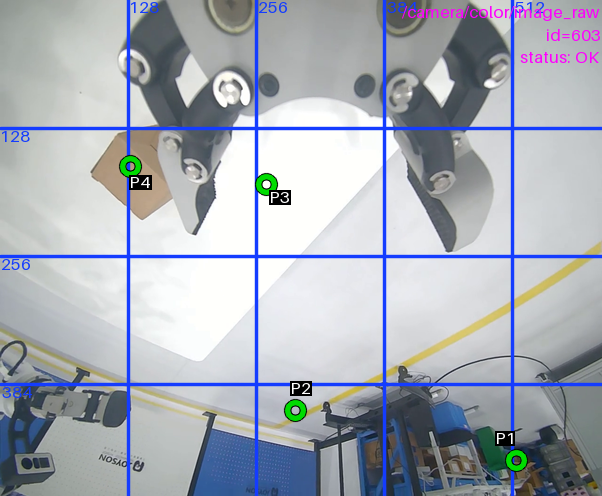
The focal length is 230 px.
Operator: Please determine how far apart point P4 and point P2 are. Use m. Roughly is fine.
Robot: 2.9 m
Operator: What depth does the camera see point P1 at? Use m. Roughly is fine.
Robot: 3.1 m
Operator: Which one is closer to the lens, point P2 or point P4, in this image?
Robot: Point P4
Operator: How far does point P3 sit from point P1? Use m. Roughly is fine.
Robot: 5.5 m
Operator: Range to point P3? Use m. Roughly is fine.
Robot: 0.3 m
